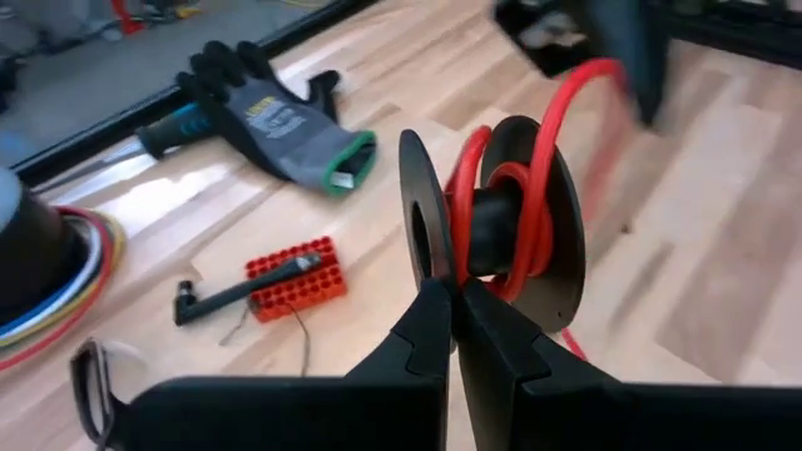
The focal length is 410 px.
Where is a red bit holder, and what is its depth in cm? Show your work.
Position in the image: (305, 292)
Opposite edges: (255, 292), (338, 265)
Size in pixels = sqrt((338 - 255)^2 + (292 - 265)^2) = 87 px
Real size: about 5.9 cm
Depth = focal length * real size / size in pixels = 410 * 5.9 / 87 = 27.8 cm
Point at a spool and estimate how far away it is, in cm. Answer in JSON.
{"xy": [546, 301], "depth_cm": 12.4}
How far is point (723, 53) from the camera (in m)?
0.424
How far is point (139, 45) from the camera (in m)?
2.421
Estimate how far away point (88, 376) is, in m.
0.260
